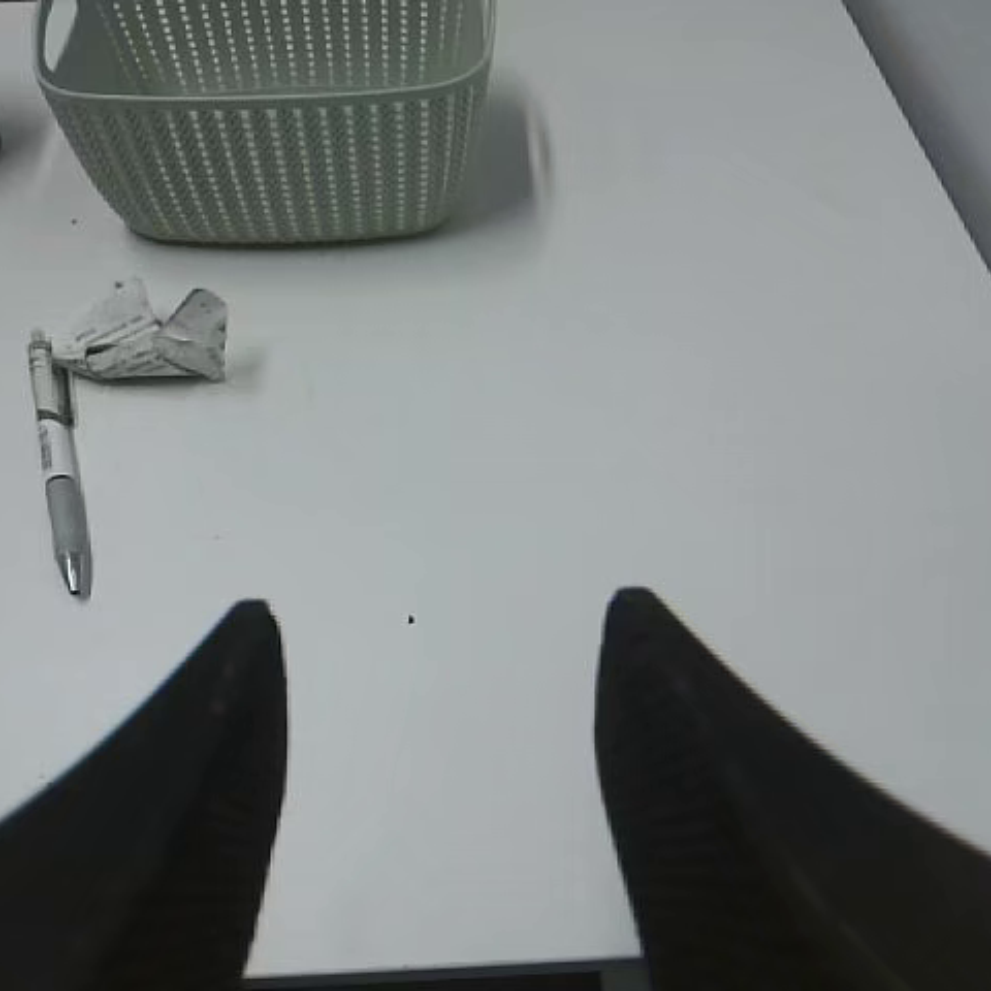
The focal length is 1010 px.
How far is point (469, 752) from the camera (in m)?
0.342
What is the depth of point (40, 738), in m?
0.350
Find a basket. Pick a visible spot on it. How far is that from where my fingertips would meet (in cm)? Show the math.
Where the fingertips would meet: pixel (444, 669), depth ≈ 12.1 cm
Basket: pixel (228, 122), depth ≈ 43.6 cm
Ahead = object depth − fingertip depth = 43.6 − 12.1 = 31.5 cm
Right of the fingertips ≈ -9.6 cm
Down from the fingertips ≈ -16.8 cm
Total distance = √(ahead² + right² + down²) = √(31.5² + (-9.6)² + (-16.8)²) = 37.0 cm
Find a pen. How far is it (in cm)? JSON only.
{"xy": [52, 403], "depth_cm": 44.0}
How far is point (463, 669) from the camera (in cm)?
36.1
